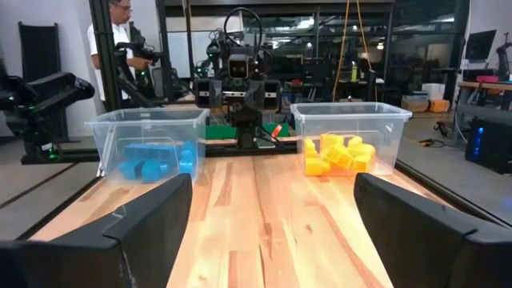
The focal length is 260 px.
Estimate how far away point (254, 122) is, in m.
0.753
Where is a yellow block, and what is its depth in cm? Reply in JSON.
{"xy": [317, 166], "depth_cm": 61.3}
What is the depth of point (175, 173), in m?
0.598
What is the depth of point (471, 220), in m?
0.067
